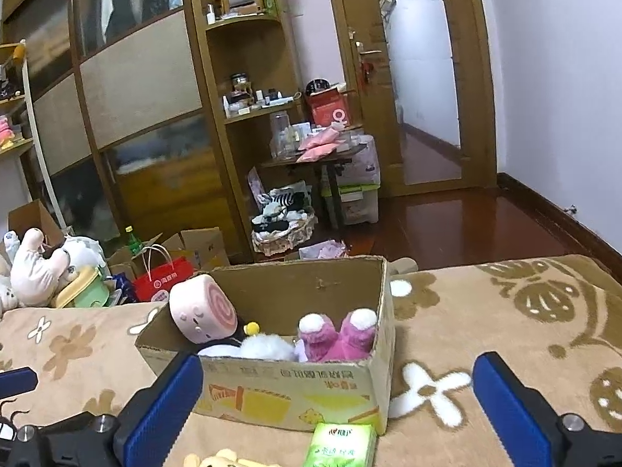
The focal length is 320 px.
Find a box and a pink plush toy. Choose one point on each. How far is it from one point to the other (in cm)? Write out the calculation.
Box: at (297, 397), depth ≈ 25.0 cm
Pink plush toy: at (326, 344), depth ≈ 24.3 cm
Gap across the image ≈ 5.4 cm
Depth gap = 25.0 − 24.3 = 0.7 cm
Total distance = √(gap across the image² + depth gap²) = √(5.4² + 0.7²) = 5.4 cm
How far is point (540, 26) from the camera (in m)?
1.018
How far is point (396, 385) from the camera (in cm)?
31.5
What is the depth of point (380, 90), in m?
1.675
